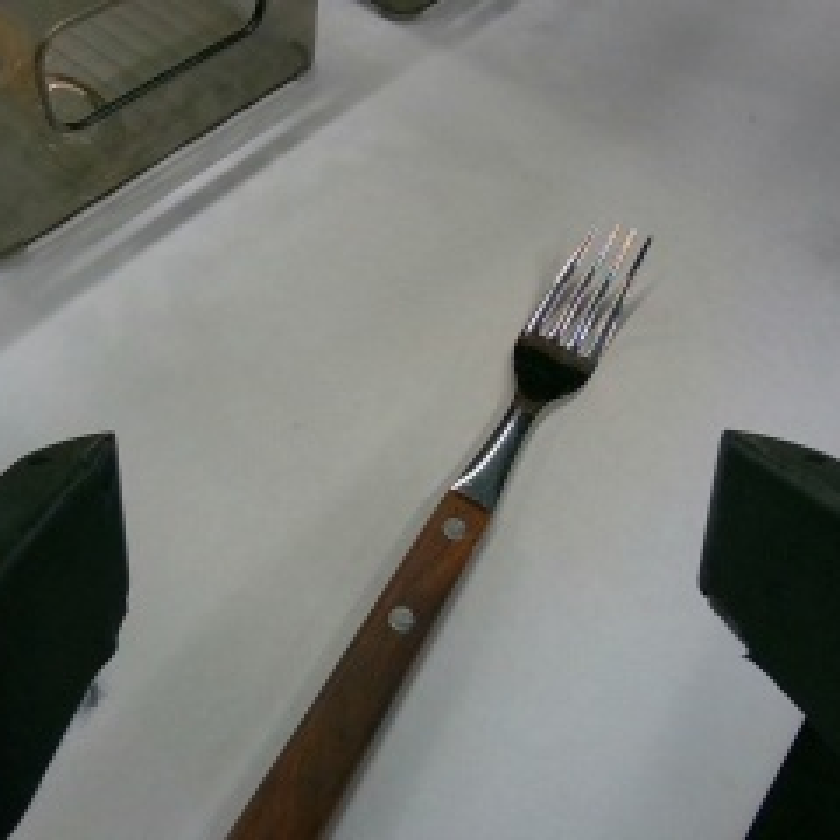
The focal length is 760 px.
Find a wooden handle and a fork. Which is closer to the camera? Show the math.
Wooden handle: pixel (302, 789), depth ≈ 16.1 cm
Fork: pixel (575, 320), depth ≈ 23.9 cm
Depths: 16.1 < 23.9
Closer: wooden handle
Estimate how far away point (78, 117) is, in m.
0.216
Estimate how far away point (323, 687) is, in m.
0.171
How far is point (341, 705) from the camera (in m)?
0.168
